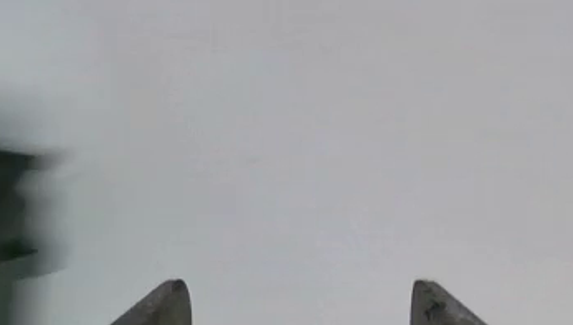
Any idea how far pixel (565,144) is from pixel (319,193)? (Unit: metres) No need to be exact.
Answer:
0.12
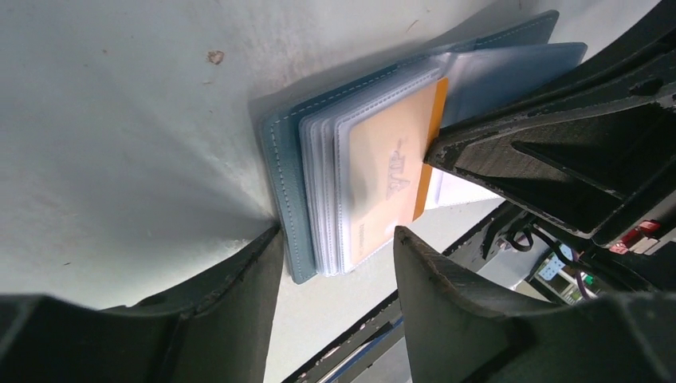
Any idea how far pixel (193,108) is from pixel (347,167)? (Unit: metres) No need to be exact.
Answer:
0.06
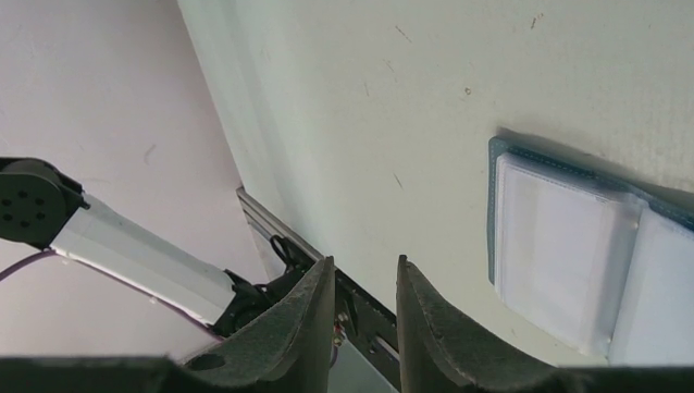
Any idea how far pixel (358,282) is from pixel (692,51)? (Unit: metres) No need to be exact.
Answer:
0.42
